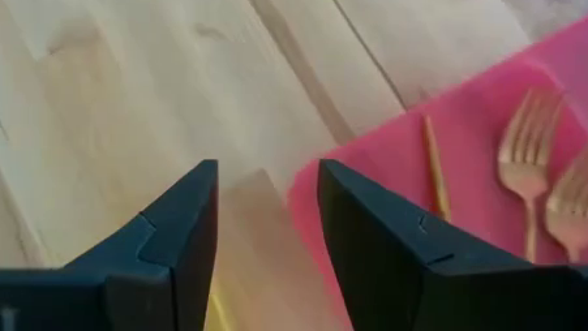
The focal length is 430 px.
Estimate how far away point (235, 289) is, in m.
0.233
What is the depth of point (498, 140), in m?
0.241
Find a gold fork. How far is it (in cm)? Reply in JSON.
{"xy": [531, 129], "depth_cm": 23.9}
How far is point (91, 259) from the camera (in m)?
0.060
